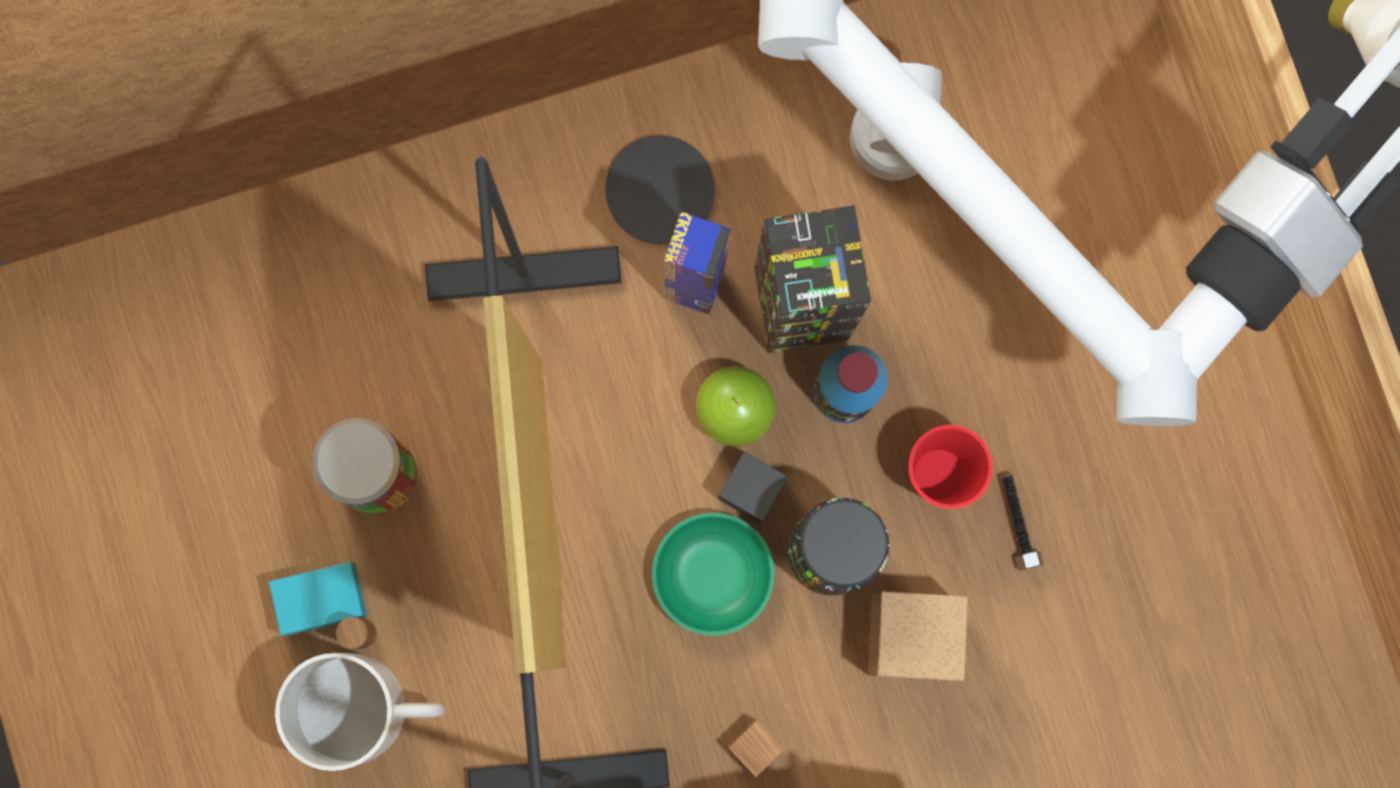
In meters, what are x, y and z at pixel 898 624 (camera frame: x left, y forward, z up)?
(-0.154, 1.652, -0.178)

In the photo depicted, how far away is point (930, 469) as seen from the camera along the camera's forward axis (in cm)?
174.9

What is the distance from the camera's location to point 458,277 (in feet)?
5.755

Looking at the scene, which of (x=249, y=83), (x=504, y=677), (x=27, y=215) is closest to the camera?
(x=504, y=677)

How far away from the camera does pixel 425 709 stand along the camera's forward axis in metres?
1.652

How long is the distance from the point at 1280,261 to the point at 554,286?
59.6 cm

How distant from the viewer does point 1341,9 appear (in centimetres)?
152.9

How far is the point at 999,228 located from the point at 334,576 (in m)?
0.614

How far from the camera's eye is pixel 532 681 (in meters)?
1.323

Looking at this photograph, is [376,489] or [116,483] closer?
[376,489]

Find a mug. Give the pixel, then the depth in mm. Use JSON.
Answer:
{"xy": [343, 710], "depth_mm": 1718}

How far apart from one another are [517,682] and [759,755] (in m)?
0.205

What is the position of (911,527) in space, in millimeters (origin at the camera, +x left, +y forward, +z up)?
(-173, 1747, -109)

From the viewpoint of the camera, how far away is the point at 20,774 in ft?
5.618

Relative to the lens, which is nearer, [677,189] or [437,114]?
[677,189]

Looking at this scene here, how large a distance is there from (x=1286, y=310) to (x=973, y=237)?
25.9 centimetres

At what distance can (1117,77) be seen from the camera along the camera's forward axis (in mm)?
1795

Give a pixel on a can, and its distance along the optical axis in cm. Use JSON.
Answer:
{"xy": [364, 466], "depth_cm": 162.4}

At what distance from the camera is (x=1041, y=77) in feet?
5.887
